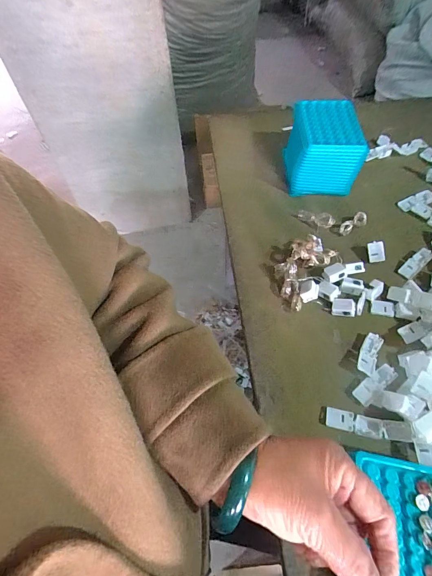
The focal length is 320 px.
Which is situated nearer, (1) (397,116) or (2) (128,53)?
(1) (397,116)

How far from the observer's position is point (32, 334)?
14.0 centimetres

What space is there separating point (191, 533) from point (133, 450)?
0.329ft

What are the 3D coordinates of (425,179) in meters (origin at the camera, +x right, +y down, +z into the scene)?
(0.342, -0.177, 0.518)

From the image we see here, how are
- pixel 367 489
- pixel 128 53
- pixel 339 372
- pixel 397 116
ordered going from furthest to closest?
pixel 128 53 → pixel 397 116 → pixel 339 372 → pixel 367 489

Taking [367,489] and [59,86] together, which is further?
[59,86]

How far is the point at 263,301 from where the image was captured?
414mm

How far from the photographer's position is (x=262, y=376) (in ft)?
1.188

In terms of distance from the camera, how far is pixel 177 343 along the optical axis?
248 mm

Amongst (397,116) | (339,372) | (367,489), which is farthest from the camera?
(397,116)

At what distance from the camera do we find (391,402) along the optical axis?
32.5 centimetres

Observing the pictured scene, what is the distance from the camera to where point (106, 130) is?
0.964 meters

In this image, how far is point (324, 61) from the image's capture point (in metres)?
2.091

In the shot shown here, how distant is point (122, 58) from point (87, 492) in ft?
3.169

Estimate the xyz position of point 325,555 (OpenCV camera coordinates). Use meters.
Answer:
(0.063, 0.154, 0.182)

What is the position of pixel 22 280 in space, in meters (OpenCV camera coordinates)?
(-0.083, -0.003, 0.136)

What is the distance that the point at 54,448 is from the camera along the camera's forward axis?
15.6cm

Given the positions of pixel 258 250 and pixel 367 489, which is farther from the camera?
pixel 258 250

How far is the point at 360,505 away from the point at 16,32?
1058mm

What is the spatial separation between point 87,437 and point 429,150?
2.175 feet

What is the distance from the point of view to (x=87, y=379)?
0.153m

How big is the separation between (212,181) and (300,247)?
3.089ft

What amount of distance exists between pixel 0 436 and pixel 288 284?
0.331 meters
